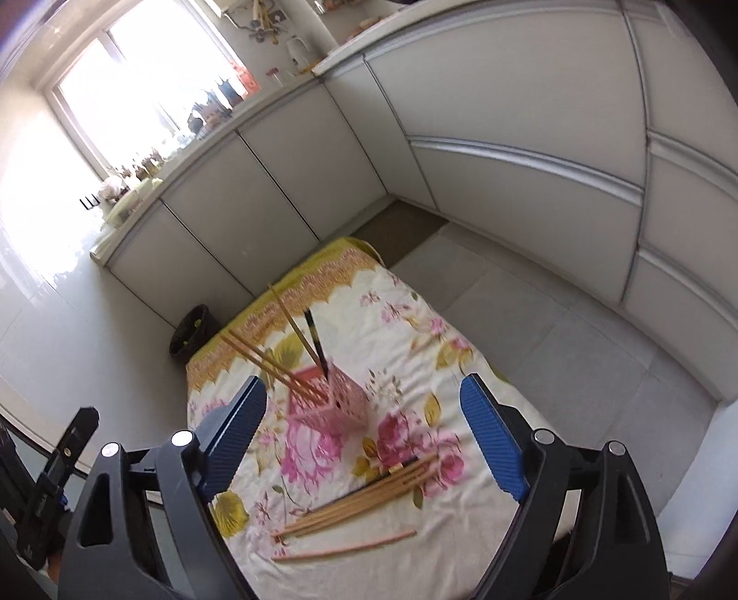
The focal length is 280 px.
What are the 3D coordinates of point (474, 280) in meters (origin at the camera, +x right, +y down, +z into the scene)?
(0.354, -0.078, 0.864)

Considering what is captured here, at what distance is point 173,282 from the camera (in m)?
1.047

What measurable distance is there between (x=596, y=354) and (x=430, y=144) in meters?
0.746

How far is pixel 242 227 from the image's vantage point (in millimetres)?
1090

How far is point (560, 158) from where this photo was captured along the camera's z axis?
15.60 inches

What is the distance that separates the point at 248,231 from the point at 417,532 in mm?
1175

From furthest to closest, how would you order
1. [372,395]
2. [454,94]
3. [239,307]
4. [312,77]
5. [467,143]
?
1. [239,307]
2. [312,77]
3. [467,143]
4. [454,94]
5. [372,395]

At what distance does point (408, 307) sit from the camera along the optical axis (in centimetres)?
50.6

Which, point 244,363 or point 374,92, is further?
point 374,92

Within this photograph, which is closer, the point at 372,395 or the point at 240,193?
the point at 372,395

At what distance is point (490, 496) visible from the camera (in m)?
0.252

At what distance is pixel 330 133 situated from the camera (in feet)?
3.425

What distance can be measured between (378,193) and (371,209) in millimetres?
87

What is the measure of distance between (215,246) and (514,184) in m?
1.111

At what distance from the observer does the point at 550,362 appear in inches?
23.24

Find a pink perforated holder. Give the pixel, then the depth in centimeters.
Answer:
(333,401), 33.6 centimeters

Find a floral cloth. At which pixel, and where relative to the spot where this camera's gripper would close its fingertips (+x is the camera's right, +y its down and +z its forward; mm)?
(406, 333), offset (69, 9, 340)

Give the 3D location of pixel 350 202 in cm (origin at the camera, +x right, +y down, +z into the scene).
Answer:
(-6.6, -47.8, 126.4)

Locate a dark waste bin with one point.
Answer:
(192, 330)

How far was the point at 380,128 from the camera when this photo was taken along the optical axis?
889mm
